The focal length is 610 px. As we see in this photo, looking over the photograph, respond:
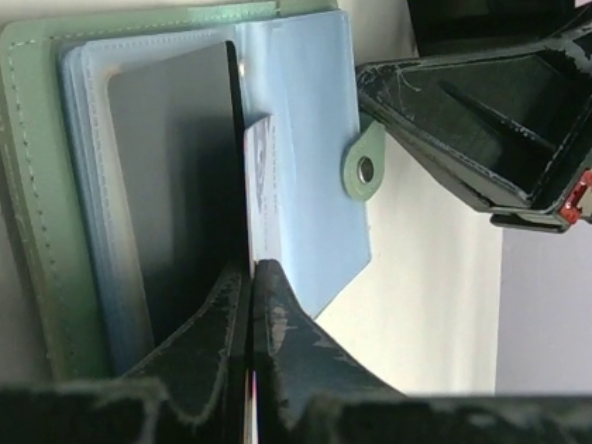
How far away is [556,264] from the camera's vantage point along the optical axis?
2.405 ft

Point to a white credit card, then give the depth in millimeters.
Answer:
(261, 189), 158 millimeters

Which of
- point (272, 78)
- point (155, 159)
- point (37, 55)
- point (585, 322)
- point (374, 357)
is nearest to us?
point (37, 55)

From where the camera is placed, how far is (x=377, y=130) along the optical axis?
23.4 cm

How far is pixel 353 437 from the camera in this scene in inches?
1.28

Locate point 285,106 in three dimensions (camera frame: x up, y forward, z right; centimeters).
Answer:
(3.3, 17.3, -0.3)

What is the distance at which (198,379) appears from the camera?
7.8 cm

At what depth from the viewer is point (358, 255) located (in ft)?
0.74

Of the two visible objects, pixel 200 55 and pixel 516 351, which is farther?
pixel 516 351

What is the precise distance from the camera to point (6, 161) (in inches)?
3.85

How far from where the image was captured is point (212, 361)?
8.5 cm

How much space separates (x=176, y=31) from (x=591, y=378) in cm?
71.7

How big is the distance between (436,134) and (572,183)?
0.05 meters

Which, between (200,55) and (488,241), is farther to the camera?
(488,241)

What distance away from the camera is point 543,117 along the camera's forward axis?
0.775 feet

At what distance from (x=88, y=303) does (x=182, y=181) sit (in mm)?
35

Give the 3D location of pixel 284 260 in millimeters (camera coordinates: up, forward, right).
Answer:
(-11, 175, -4)
